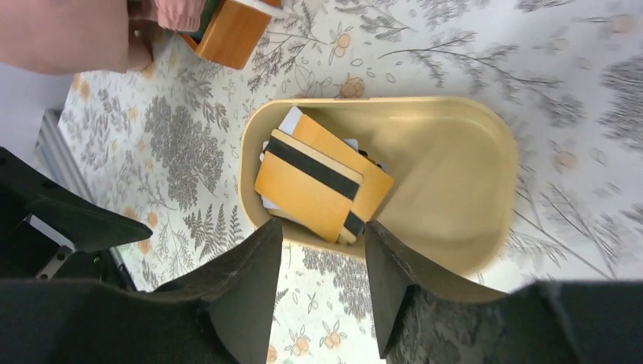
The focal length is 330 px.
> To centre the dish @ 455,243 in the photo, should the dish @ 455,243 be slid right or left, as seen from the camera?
left
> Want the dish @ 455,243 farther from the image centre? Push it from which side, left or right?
left
